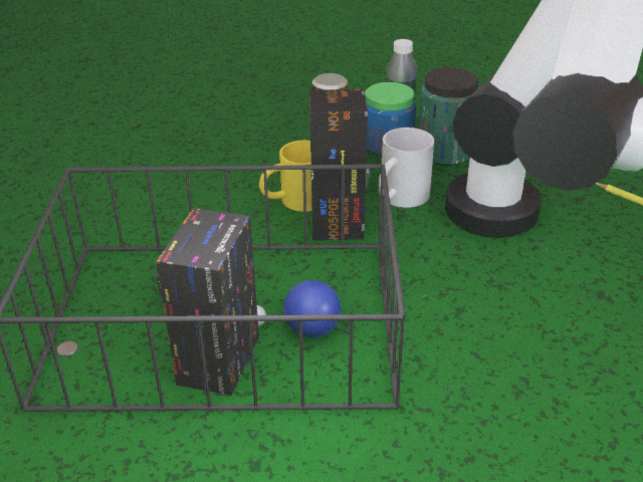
the box located at <209, 288> depth from viewpoint - 78 centimetres
depth to the jar located at <442, 110> - 120 centimetres
distance camera to pixel <405, 90> - 126 centimetres
pixel <43, 46> range from camera - 167 centimetres
camera depth of pixel <551, 141> - 77 centimetres
est. distance pixel <43, 46> to the jar located at <442, 110> - 92 centimetres
pixel <313, 195> observed depth - 105 centimetres
